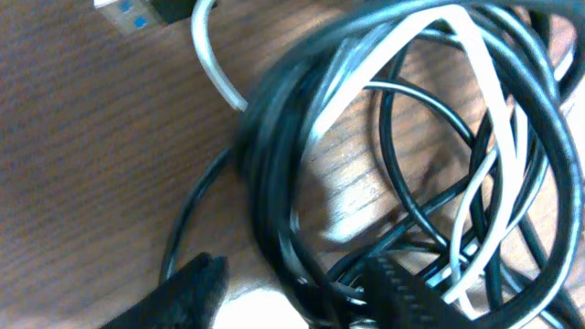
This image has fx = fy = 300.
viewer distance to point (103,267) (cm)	10.2
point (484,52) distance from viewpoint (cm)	8.0
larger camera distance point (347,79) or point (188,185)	point (188,185)
